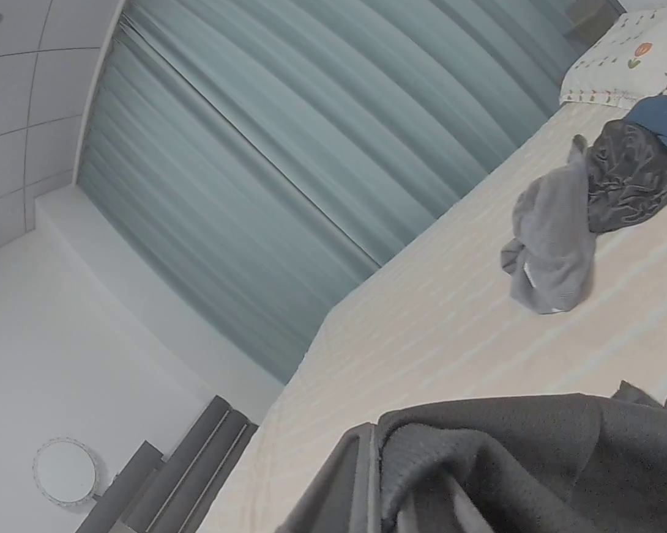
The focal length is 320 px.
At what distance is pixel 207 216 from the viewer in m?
2.166

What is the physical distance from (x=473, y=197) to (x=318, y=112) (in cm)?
94.0

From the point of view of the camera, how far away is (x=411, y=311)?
0.811 m

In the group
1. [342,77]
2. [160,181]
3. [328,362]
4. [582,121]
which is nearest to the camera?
[582,121]

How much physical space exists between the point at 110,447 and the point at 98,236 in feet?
5.792

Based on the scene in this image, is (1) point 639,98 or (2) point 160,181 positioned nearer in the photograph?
(1) point 639,98

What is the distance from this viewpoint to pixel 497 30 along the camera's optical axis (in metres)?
1.097

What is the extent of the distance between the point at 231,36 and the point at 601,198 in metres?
1.939

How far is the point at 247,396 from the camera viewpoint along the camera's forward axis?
2.588 meters

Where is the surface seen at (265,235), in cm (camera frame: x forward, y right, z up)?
(205.9, -44.7, 19.9)

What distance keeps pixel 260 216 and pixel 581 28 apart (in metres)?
1.986

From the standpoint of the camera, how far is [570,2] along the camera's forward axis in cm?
92.2

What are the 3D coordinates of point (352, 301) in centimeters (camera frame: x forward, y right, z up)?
(150.6, 8.7, -16.5)

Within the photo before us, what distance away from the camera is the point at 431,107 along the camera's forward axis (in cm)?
136.5

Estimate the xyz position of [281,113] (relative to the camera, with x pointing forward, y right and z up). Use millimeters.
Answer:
(1642, -298, 836)

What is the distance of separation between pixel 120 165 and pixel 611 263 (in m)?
3.004

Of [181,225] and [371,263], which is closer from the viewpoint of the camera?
[371,263]

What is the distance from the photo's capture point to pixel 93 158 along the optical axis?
7.865 feet

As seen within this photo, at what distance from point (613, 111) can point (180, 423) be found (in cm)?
322.3

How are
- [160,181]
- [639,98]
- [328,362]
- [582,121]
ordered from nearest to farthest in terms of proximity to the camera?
[639,98] → [582,121] → [328,362] → [160,181]

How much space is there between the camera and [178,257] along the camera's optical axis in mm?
2497

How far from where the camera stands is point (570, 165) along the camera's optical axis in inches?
15.57

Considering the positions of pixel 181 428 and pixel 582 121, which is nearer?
pixel 582 121
